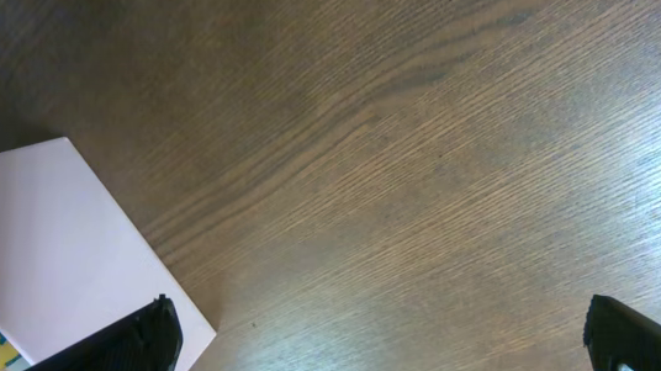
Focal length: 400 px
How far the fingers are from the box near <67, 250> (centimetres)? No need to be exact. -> 25 cm
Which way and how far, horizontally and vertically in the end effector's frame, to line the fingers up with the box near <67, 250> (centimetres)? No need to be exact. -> left 19 cm, then down 8 cm
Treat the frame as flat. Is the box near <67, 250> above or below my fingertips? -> above
